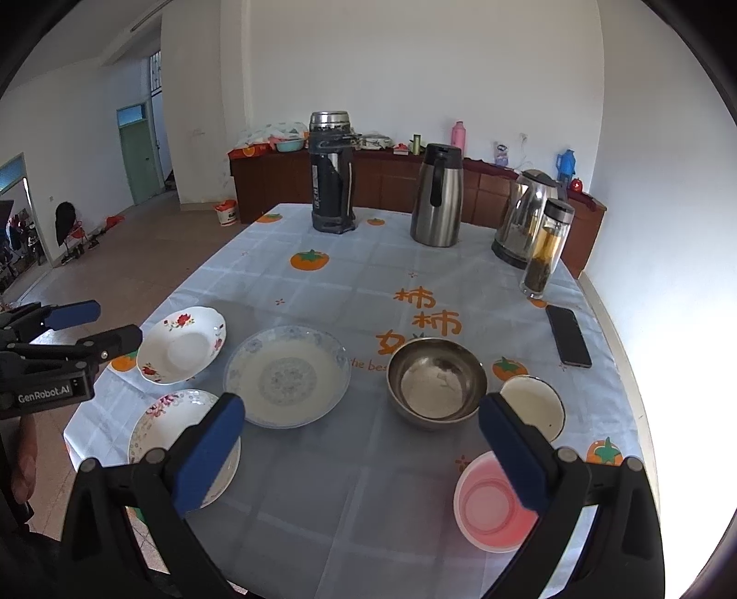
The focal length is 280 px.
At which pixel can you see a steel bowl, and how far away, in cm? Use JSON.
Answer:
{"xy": [435, 383], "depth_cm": 35.2}

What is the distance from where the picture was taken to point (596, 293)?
5.871 ft

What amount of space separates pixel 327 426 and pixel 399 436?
0.090 meters

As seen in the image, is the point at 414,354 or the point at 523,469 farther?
the point at 414,354

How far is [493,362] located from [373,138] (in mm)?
2398

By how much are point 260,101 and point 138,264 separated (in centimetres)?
222.7

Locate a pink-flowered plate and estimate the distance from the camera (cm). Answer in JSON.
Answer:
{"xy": [168, 422], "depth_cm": 30.9}

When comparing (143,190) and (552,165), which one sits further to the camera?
(143,190)

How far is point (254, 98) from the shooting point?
2267 mm

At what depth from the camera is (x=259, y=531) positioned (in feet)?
0.742

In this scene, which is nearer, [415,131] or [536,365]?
[536,365]

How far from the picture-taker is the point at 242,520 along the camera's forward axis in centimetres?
23.3

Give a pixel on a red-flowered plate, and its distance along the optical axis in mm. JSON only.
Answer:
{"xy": [182, 346], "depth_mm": 424}

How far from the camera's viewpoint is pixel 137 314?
5.764ft

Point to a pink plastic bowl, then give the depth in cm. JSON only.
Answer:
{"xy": [491, 505], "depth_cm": 24.5}

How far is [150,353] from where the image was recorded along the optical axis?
1.272 feet

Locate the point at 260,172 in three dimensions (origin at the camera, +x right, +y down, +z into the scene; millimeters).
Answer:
(-998, -1424, 2430)

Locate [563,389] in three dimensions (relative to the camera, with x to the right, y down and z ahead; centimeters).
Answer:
(33.1, 12.1, 36.1)

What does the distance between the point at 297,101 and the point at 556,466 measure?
320.8 centimetres

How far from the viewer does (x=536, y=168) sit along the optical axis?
2002mm

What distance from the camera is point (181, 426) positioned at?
0.313 metres

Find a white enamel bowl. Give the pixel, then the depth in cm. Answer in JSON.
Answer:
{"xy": [537, 403], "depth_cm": 32.2}

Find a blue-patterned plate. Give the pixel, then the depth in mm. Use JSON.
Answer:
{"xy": [286, 376], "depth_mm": 387}
